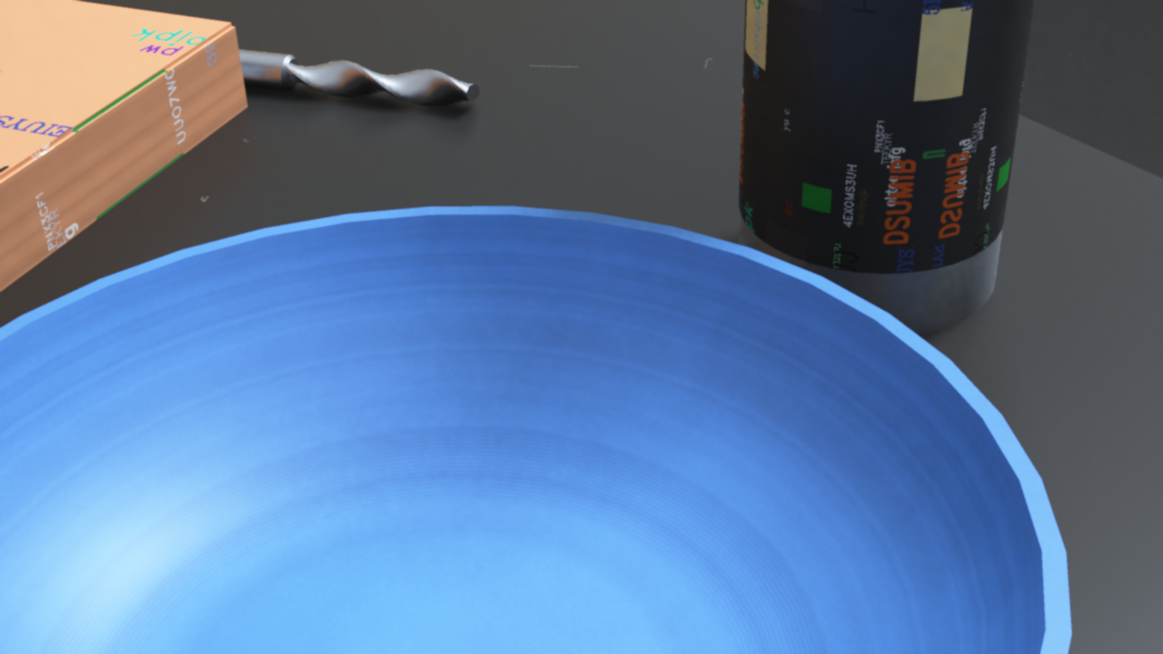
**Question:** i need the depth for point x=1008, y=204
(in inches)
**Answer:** 13.9

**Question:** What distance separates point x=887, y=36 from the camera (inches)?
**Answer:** 10.8

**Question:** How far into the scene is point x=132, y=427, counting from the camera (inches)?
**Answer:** 10.1

